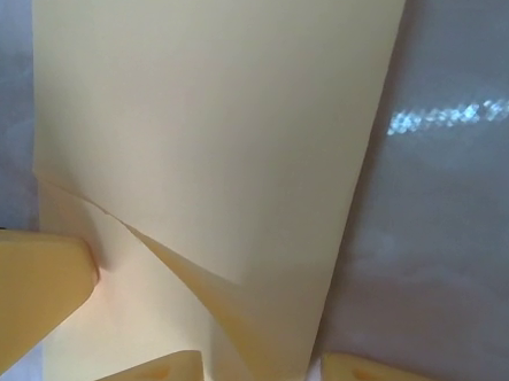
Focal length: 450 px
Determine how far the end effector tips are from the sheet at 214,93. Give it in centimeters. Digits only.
5.7
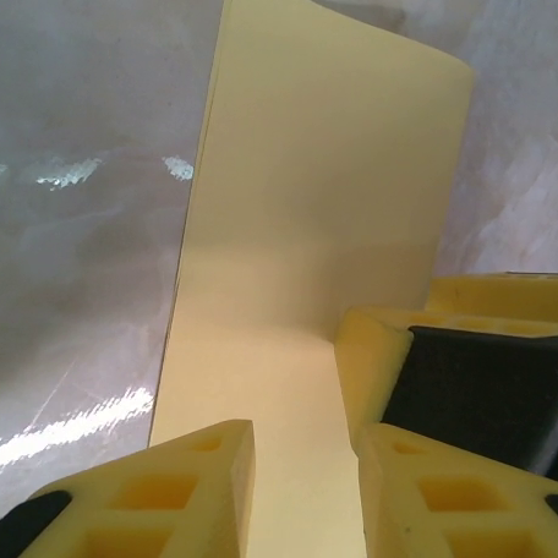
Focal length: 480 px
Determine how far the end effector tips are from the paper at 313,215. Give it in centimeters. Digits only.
7.6
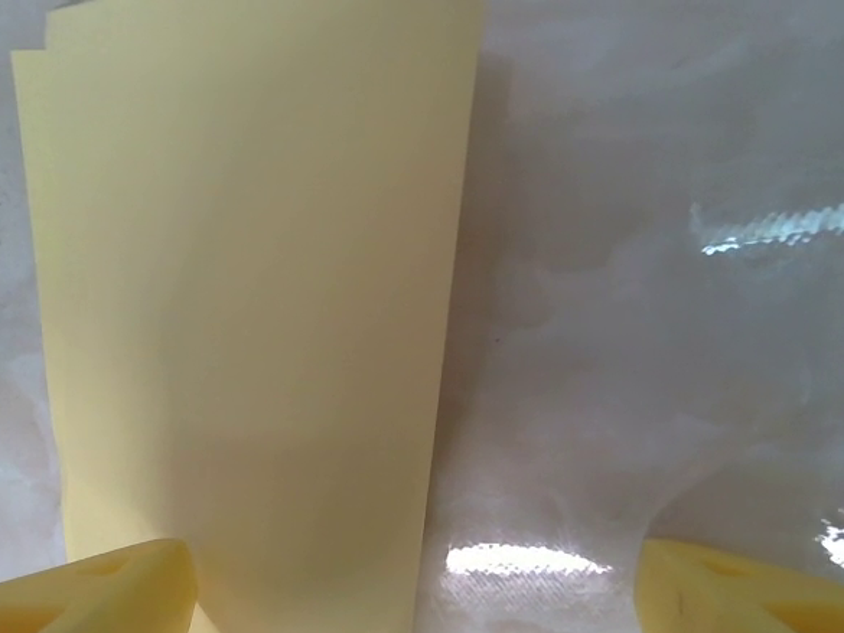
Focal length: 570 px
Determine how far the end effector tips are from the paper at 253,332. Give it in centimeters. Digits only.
4.8
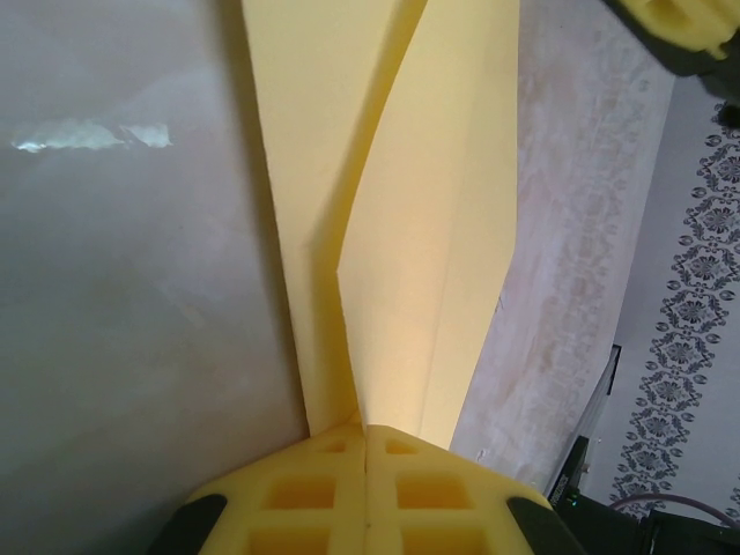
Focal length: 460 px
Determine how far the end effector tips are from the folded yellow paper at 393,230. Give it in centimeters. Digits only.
4.5
